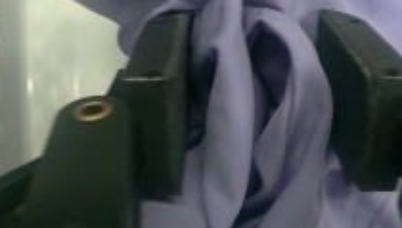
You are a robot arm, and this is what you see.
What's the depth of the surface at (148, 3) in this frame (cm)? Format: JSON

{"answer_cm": 10.9}

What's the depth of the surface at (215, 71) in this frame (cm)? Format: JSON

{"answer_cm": 9.9}

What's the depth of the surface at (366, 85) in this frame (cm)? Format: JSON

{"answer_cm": 7.9}

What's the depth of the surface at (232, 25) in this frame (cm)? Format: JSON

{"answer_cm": 9.8}

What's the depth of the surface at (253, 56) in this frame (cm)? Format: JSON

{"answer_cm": 10.5}

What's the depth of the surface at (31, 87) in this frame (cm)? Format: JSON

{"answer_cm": 16.7}

